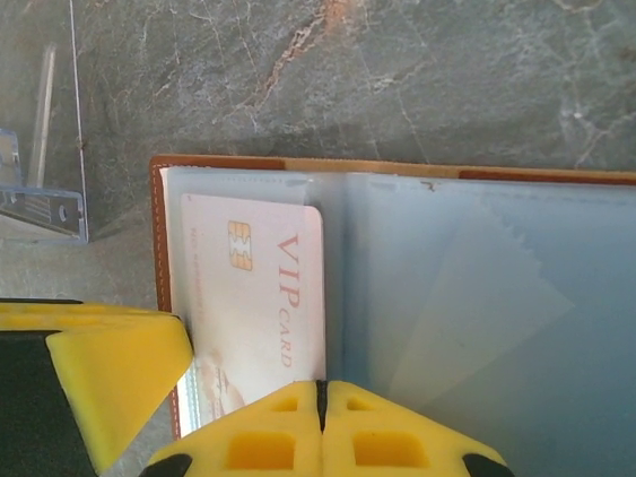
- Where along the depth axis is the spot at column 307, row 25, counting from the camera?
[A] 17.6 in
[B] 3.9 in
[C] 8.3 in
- [B]
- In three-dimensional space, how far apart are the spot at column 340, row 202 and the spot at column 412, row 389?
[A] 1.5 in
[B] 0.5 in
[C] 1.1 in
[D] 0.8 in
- [A]
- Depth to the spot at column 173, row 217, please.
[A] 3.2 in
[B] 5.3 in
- [B]
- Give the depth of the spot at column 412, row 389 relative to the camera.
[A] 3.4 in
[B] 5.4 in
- [A]
